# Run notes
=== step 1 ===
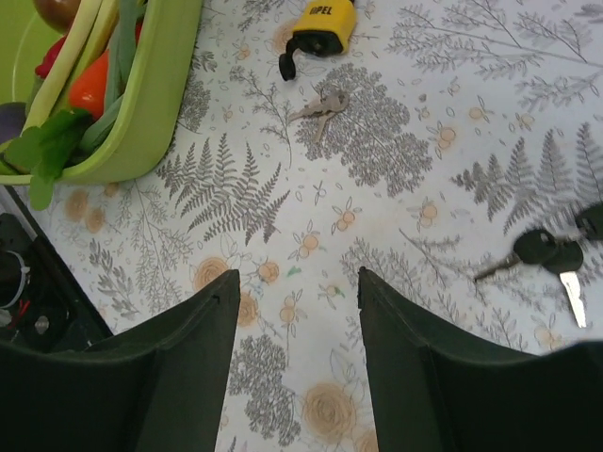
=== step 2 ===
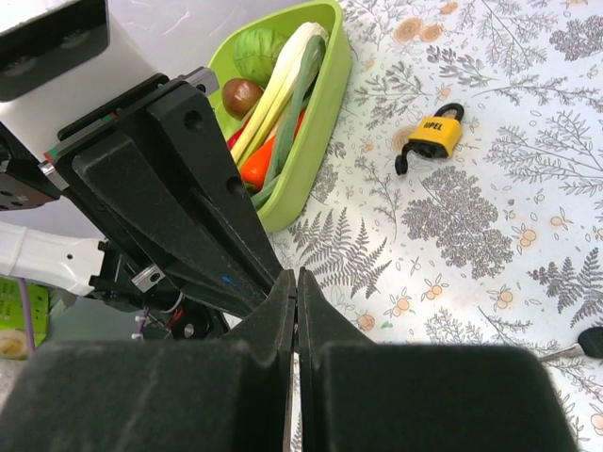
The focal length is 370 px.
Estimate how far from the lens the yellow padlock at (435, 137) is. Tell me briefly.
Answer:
38.8 centimeters.
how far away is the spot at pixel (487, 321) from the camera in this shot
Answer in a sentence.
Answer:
Its depth is about 32.6 centimeters.
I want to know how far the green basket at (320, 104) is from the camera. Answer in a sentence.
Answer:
It's 46.0 centimeters away.
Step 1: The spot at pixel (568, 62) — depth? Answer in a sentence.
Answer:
It's about 25.1 centimeters away.
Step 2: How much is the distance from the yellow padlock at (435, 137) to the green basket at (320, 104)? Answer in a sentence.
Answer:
They're about 15.0 centimeters apart.
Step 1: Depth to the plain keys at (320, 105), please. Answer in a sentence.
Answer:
I'd say 31.5 centimeters.
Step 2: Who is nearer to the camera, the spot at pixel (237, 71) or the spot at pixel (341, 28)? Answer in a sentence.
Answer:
The closer one is the spot at pixel (341, 28).
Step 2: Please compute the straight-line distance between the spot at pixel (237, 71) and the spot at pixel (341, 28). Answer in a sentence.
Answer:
It comes to 19.3 centimeters.
